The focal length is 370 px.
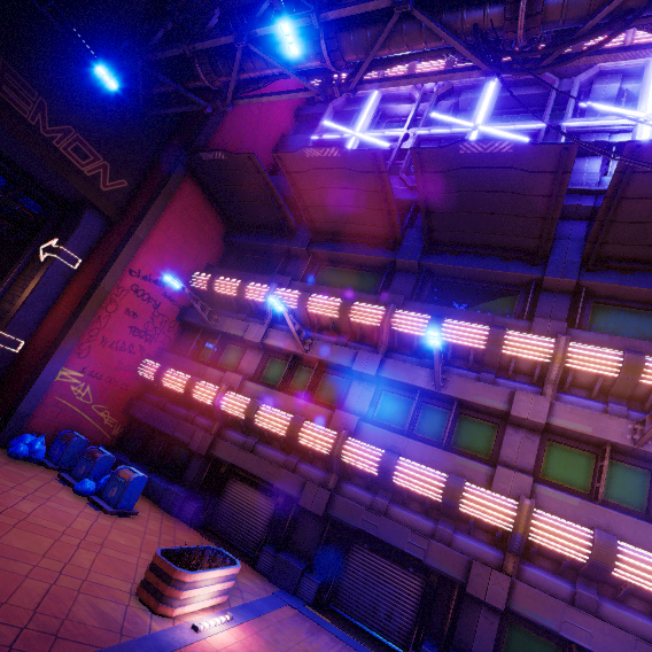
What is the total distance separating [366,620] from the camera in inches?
388

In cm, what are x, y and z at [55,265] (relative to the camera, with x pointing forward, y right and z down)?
(1415, -1060, -233)

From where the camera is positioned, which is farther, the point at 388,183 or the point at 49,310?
the point at 49,310

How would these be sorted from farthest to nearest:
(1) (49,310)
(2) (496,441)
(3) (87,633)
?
(1) (49,310)
(2) (496,441)
(3) (87,633)

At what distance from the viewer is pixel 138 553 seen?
856 cm

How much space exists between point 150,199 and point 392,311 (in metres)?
10.8

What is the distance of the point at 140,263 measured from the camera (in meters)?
15.0

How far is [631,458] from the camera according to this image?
9.69 meters

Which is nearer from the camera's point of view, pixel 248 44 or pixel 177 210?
pixel 248 44

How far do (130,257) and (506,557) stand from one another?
15.8 meters

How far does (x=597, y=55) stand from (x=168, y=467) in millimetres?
18008

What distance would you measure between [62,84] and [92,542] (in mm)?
15172

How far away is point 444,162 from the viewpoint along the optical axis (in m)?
10.9

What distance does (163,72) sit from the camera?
1397 cm

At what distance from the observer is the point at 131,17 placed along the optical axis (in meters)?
15.3

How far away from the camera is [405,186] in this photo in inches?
636

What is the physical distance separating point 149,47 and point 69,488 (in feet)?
50.7

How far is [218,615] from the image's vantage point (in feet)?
24.2

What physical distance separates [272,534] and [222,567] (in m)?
4.28

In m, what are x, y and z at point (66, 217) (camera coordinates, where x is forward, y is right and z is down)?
(15.68, -11.22, -4.64)

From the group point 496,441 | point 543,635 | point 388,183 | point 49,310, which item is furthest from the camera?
point 49,310

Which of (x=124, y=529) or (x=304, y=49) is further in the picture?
(x=304, y=49)

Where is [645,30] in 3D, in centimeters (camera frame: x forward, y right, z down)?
(1028, 838, -774)
